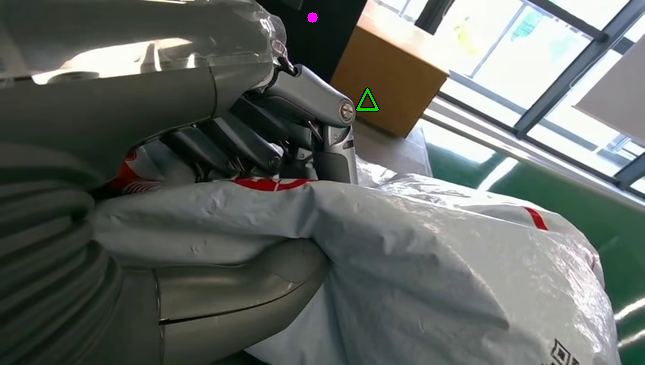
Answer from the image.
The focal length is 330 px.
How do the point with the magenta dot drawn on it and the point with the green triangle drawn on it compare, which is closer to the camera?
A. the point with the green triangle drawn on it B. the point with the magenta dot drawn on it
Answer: B.
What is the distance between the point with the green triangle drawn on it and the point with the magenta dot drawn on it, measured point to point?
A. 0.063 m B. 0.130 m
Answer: B.
